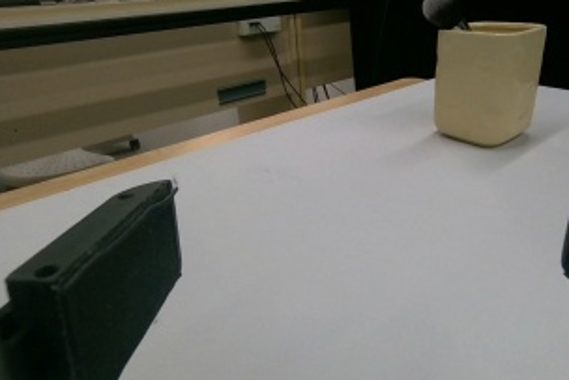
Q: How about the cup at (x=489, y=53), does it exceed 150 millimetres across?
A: No
